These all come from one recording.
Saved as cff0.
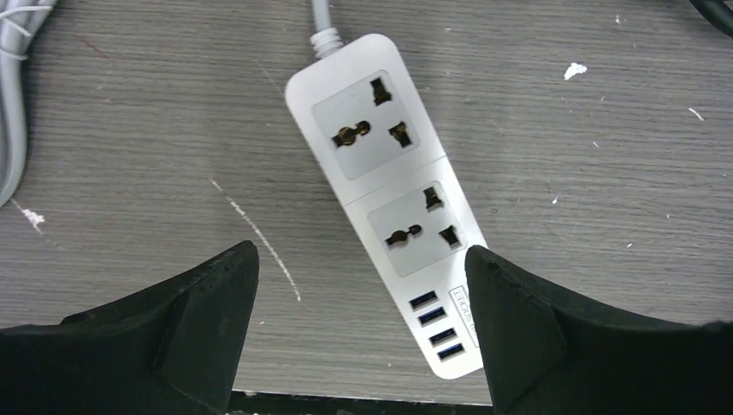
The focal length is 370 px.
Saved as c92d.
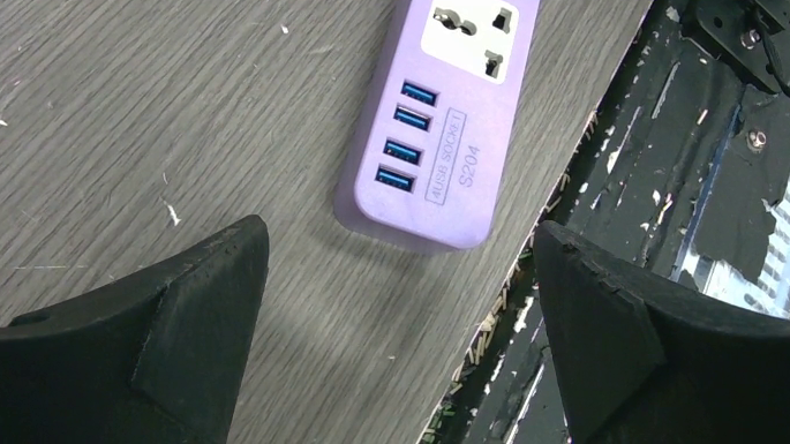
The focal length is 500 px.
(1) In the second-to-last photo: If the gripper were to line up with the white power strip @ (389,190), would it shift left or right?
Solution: right
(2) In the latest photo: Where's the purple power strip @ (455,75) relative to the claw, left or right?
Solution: right
